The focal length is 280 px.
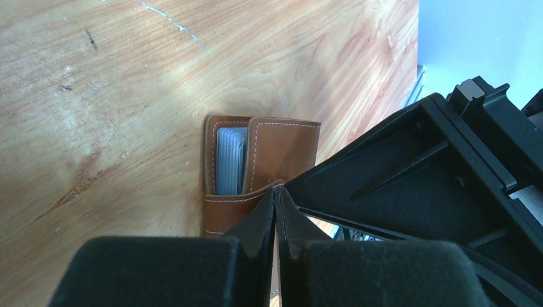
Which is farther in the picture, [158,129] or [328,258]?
[158,129]

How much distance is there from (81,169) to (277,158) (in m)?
0.086

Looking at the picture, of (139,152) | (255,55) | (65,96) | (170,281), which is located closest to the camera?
(170,281)

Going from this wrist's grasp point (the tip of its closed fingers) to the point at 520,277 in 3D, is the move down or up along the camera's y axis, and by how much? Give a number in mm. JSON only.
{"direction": "down", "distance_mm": 26}

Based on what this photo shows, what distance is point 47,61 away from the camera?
8.5 cm

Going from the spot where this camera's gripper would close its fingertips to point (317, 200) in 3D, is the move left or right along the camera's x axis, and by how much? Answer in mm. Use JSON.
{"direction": "right", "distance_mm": 21}

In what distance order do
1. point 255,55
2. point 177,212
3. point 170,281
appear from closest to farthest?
point 170,281 → point 177,212 → point 255,55

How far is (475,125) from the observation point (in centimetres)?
11.8

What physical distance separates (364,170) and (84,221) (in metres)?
0.119

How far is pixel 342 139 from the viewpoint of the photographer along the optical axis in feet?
0.918

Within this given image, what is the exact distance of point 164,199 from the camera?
127mm

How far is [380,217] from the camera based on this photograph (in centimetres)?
12.4

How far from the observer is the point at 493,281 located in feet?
0.323

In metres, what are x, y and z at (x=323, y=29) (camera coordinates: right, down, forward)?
(0.037, -0.098, 0.214)

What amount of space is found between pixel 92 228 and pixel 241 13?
12.1cm

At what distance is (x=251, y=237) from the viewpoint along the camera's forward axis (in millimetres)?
79

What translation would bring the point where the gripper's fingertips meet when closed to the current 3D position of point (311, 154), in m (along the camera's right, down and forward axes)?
(0.022, -0.020, 0.019)

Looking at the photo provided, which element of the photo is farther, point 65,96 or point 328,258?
point 65,96

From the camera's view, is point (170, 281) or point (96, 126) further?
point (96, 126)

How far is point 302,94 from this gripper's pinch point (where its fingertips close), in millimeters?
88

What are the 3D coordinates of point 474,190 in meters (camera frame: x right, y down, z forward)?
(0.081, 0.014, 0.111)

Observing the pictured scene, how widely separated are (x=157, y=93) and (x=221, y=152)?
4.2cm

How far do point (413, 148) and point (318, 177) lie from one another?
0.154 feet

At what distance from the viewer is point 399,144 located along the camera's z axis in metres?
0.133

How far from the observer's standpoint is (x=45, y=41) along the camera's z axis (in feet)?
0.274

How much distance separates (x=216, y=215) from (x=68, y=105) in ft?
0.258

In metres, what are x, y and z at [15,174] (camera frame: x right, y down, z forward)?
(-0.080, 0.006, 0.083)
